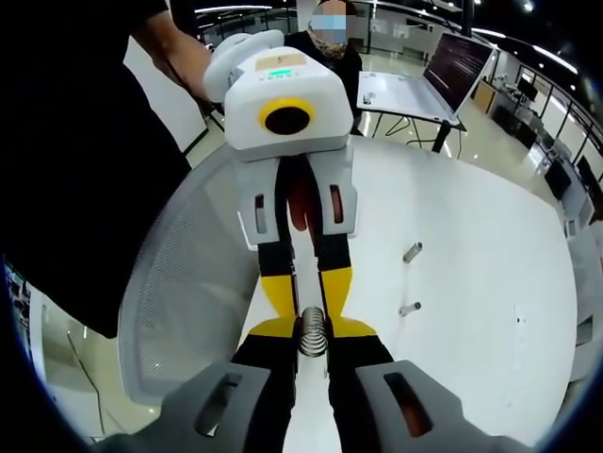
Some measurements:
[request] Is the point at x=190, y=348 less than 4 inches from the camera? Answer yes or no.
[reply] No
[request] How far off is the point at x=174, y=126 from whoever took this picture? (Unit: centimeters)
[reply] About 155.5 centimeters
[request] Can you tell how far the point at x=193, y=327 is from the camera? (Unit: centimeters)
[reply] About 28.8 centimeters
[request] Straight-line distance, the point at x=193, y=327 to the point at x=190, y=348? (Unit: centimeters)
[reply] About 4.6 centimeters
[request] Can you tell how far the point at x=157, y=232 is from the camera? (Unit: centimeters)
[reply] About 21.8 centimeters
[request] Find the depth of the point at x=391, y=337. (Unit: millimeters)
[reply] About 265 millimeters
